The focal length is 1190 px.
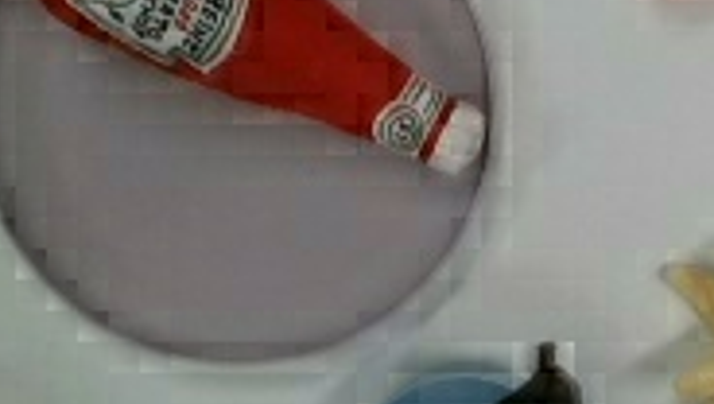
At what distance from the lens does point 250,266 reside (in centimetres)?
60.5

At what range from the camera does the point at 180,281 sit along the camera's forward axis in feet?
1.996

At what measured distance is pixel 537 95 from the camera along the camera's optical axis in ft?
1.952

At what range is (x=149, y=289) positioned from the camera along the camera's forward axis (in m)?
0.610

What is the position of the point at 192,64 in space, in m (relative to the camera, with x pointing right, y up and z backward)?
(-0.075, 0.063, -0.565)

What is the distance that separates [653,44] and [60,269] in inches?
12.39

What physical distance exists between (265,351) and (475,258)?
11.4 cm

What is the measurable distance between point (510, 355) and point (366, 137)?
13.0 cm

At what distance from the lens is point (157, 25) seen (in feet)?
1.843

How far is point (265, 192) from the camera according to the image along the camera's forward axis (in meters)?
0.605

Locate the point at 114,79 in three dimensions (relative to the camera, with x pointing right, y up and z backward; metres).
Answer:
(-0.118, 0.060, -0.611)

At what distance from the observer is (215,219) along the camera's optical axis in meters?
0.607

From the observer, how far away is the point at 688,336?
23.03 inches

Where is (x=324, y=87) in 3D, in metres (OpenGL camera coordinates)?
(-0.015, 0.053, -0.558)

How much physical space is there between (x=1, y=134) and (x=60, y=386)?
127 mm

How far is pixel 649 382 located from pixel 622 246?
7.0cm

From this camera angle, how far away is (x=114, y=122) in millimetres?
611

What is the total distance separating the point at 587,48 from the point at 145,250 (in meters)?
0.241
